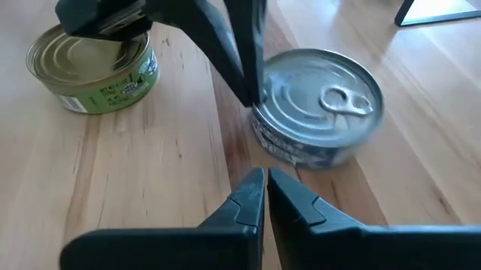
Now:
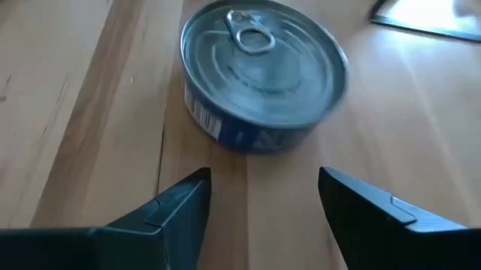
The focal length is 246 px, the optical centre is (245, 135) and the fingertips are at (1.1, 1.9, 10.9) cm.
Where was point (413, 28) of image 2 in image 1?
[434, 20]
